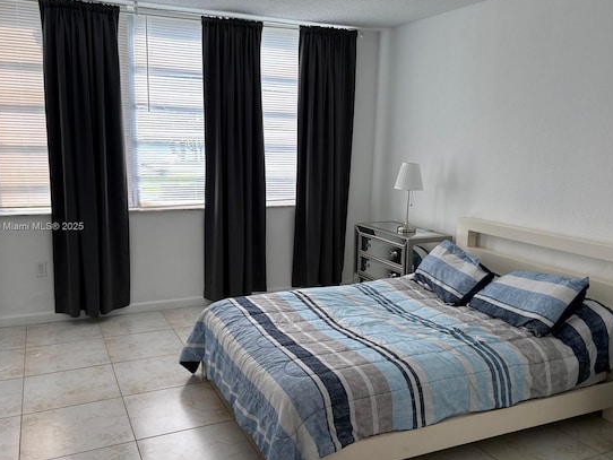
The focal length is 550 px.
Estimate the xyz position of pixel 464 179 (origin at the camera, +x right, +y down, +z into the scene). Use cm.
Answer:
(115, -37, 400)

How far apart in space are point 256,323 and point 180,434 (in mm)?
650

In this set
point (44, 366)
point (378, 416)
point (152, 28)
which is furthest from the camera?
point (152, 28)

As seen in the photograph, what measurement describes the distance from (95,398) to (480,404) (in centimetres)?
203

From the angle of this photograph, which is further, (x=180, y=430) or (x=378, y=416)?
(x=180, y=430)

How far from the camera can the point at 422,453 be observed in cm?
238

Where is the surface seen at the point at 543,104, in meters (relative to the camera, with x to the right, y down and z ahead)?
(1.45, -0.77, 3.36)

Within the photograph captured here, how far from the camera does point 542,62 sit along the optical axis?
335cm

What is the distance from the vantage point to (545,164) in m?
3.37

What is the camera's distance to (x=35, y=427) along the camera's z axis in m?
2.70

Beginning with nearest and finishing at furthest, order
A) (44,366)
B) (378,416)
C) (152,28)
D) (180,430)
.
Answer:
1. (378,416)
2. (180,430)
3. (44,366)
4. (152,28)

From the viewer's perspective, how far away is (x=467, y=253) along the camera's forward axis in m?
3.59

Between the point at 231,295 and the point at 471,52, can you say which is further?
the point at 231,295

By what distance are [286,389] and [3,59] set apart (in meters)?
3.16

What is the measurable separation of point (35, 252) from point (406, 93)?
3.19 meters

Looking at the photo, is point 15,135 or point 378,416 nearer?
point 378,416

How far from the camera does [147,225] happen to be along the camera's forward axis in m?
4.37

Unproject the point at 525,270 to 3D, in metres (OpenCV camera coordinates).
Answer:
(1.37, 0.25, 3.44)

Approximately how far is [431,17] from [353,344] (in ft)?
9.32

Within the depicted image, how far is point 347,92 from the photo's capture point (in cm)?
480

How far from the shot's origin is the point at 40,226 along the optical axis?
4007mm

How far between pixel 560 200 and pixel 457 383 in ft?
4.87

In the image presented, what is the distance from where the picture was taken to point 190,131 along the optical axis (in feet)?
14.5
